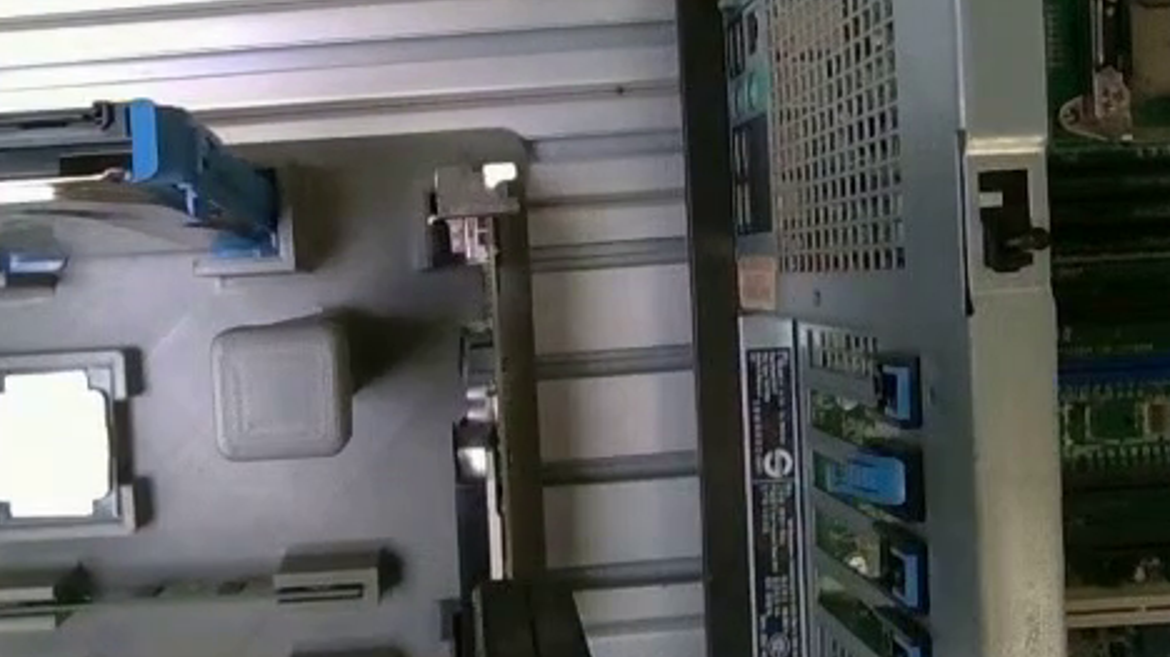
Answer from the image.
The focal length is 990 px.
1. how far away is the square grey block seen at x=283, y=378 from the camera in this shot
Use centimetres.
21.4 cm
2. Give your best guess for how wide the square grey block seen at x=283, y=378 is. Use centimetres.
2.9 cm
